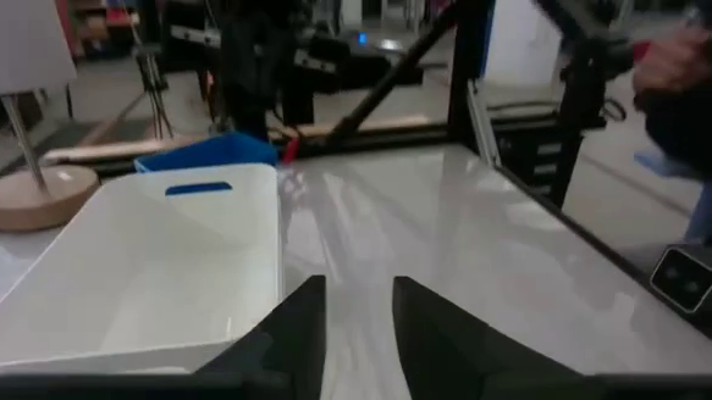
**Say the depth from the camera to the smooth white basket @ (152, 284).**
382 millimeters

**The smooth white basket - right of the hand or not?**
No

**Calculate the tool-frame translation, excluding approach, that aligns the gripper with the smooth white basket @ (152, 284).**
178 millimeters left, then 131 millimeters down

